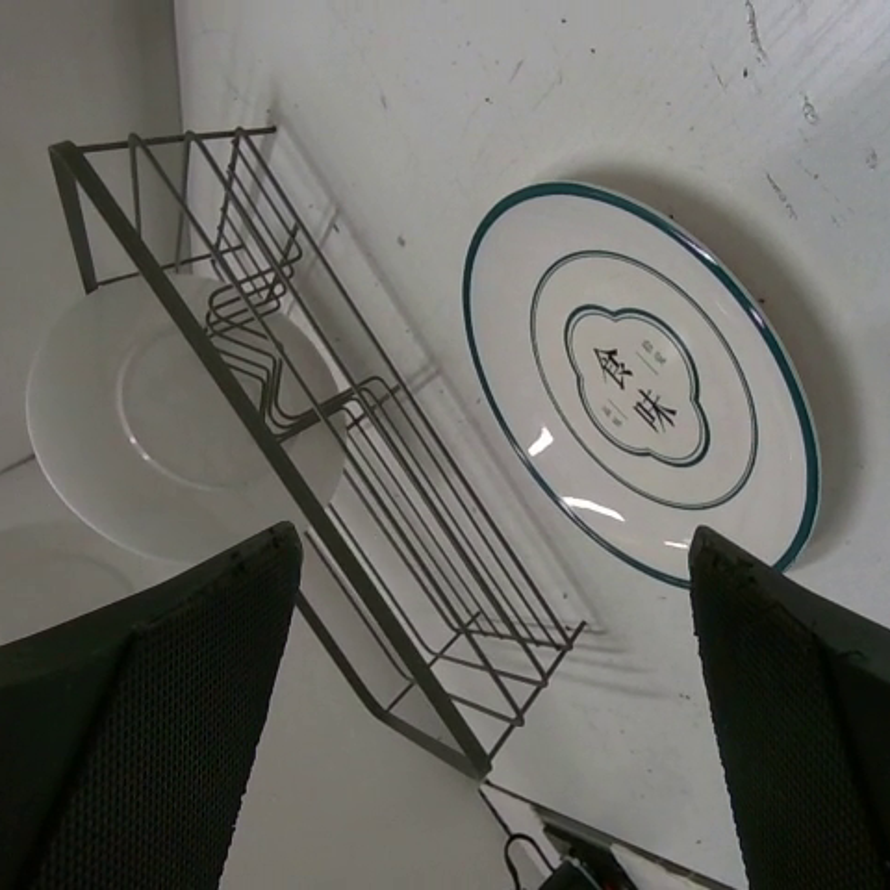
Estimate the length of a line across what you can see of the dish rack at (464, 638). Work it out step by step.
Real size ≈ 66.6 cm
Edge pixels: (135, 136), (508, 734)
Apparent size = sqrt((508 - 135)^2 + (734 - 136)^2) = 705 px
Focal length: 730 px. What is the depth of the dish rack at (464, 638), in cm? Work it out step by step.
Distance = focal length * real size / apparent size = 730 * 66.6 / 705 = 69.0 cm
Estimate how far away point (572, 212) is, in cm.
25.4
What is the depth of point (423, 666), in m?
0.391
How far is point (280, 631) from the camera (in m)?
0.137
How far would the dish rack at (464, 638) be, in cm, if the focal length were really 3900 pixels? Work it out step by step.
Distance = focal length * real size / apparent size = 3900 * 66.6 / 705 = 368.4 cm
